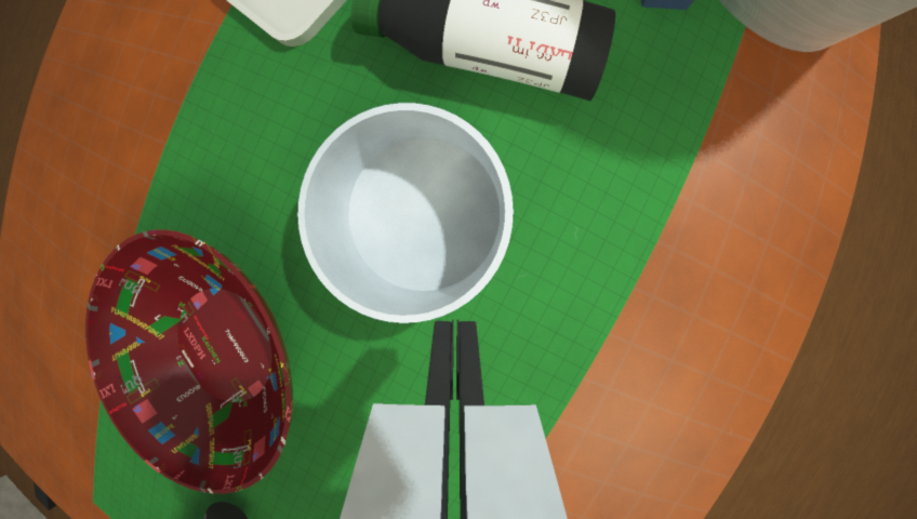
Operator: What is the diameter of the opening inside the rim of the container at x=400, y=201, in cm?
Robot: around 8.0 cm
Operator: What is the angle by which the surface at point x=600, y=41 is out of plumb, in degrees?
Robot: around 81°
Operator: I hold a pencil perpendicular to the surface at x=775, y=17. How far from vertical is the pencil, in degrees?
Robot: around 88°
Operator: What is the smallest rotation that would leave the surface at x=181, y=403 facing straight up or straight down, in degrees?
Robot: around 51°
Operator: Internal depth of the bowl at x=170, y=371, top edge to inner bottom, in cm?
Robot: around 5.0 cm
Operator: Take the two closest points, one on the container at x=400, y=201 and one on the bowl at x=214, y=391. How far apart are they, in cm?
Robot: around 3.0 cm
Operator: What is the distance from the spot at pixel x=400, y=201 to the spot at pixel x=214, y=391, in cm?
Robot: around 16.5 cm
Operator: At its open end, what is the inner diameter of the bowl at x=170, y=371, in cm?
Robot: around 13.6 cm
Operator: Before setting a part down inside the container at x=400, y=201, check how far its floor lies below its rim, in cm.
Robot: around 5.1 cm
